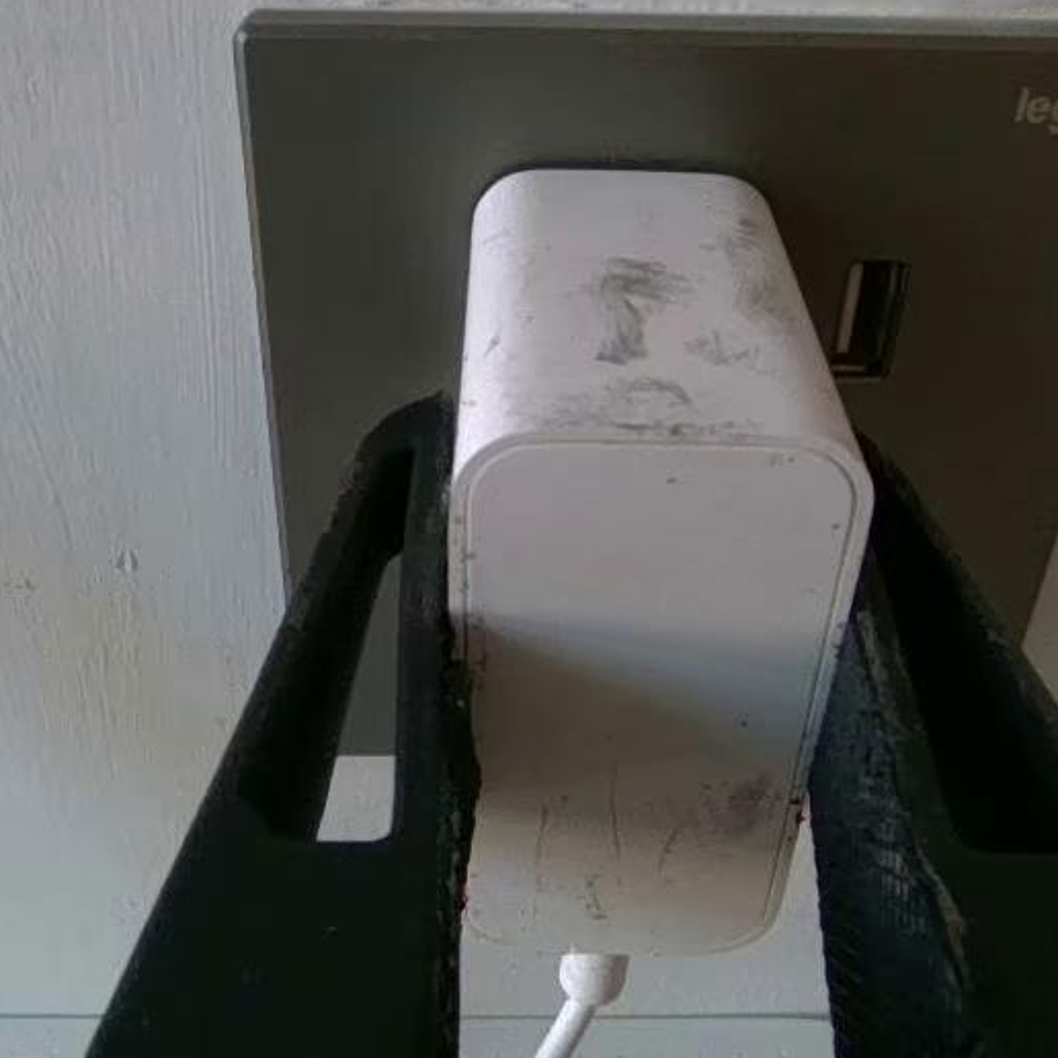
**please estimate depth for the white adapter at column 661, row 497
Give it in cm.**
9.5 centimeters, roughly.

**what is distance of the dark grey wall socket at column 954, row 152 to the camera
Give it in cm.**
12.9 centimeters, roughly.

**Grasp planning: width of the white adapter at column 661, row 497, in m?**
0.030 meters or so.

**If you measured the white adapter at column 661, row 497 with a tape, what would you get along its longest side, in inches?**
I'd put the white adapter at column 661, row 497 at 2.8 inches.

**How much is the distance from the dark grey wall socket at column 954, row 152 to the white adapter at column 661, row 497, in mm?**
About 58 millimeters apart.

